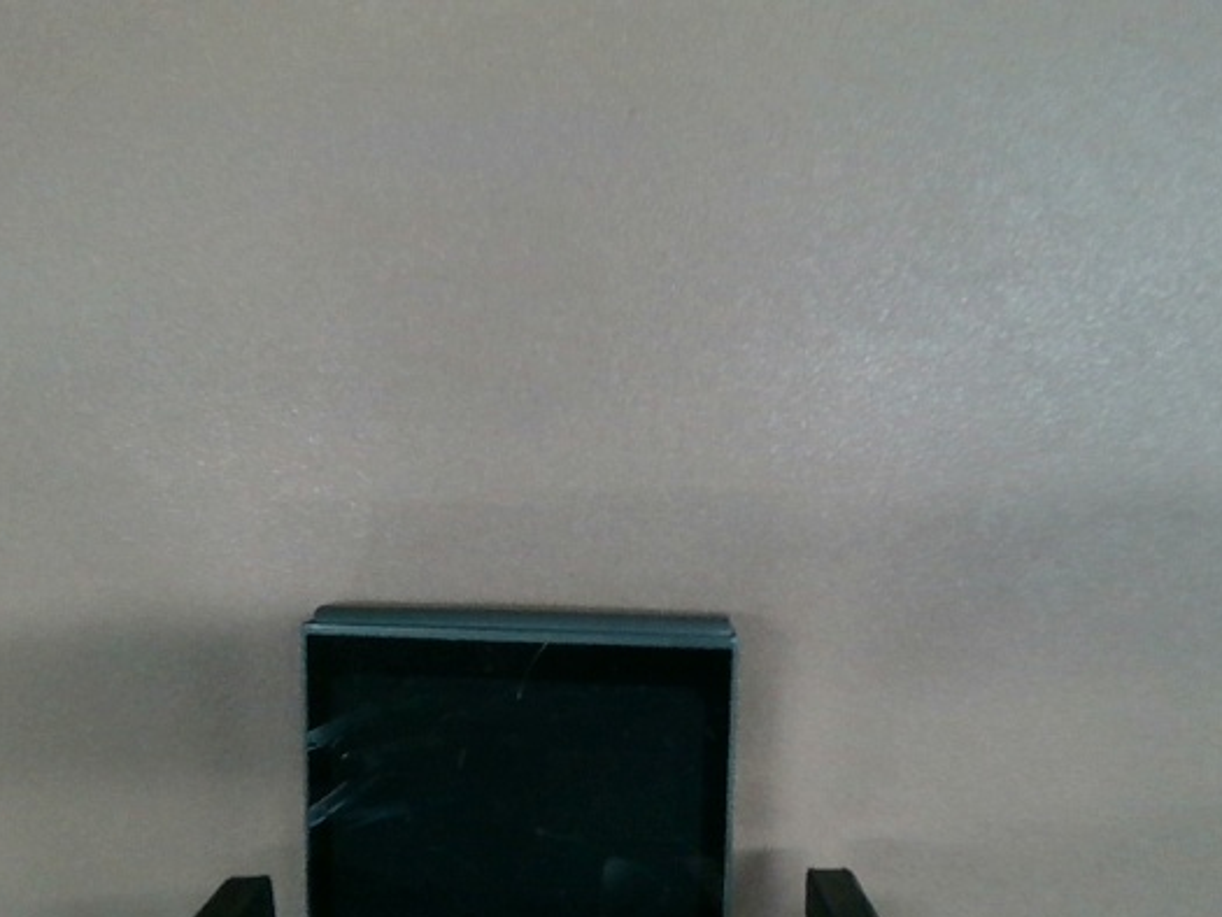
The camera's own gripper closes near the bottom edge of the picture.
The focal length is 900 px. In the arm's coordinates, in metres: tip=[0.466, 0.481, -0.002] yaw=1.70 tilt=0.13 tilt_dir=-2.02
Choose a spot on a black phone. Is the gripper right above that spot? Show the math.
Black phone: pixel (515, 850)
Going straight down, the gripper lands at: (541, 890)
Offset right in the image ≈ -0.002 m
Offset up in the image ≈ 0.013 m
Image right, in the arm's axes = (cos(yaw), sin(yaw)) = (cos(1.70), sin(1.70)) = (-0.129, 0.992)
Image up, in the arm's axes = (-sin(yaw), cos(yaw)) = (-0.992, -0.129)
Move = offset right · image right + offset up · image up = -0.002 · (-0.129, 0.992) + 0.013 · (-0.992, -0.129) = (-0.013, -0.004) m
New position = tip + move = (0.466, 0.481) + (-0.013, -0.004) = (0.453, 0.477) m
Distance to move = √((-0.013)² + (-0.004)²) = 0.014 m
Lined up (within 0.02 m)? 0.014 < 0.02, so yes
